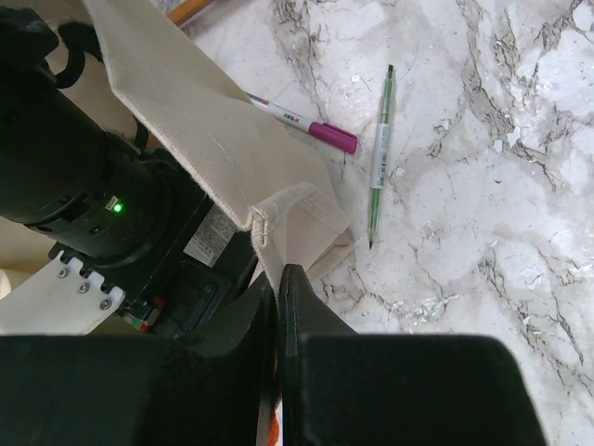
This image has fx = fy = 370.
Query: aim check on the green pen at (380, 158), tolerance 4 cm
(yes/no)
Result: no
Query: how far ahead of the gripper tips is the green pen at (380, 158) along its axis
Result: 13.3 cm in the pointing direction.
